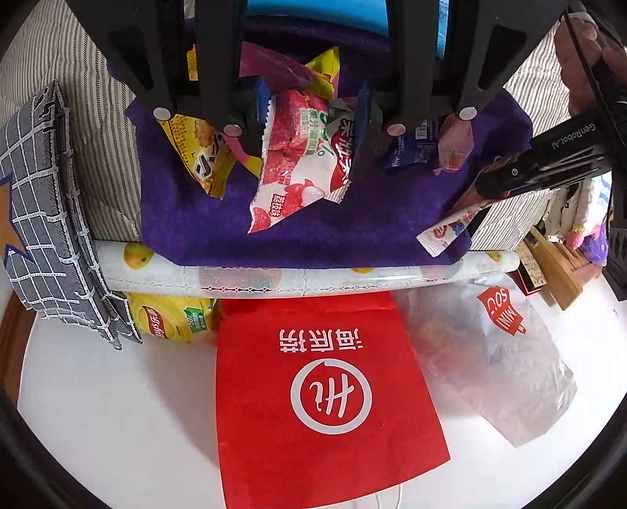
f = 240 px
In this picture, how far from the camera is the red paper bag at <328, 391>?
8.0 inches
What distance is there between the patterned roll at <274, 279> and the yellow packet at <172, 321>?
6.6 inches
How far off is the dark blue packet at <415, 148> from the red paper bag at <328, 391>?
9.3 inches
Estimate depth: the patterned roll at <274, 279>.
9.2 inches
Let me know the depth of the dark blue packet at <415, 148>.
7.0 inches
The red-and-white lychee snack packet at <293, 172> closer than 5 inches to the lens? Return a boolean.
true
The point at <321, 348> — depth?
9.4 inches
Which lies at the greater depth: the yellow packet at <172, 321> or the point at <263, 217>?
the yellow packet at <172, 321>
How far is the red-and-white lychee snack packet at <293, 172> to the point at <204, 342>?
12.1 inches
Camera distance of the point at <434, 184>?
9.0 inches
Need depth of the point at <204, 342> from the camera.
11.6 inches
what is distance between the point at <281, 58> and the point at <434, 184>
7.9 inches
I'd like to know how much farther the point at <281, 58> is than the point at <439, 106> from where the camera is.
0.9 inches
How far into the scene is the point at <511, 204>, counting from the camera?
10.9 inches
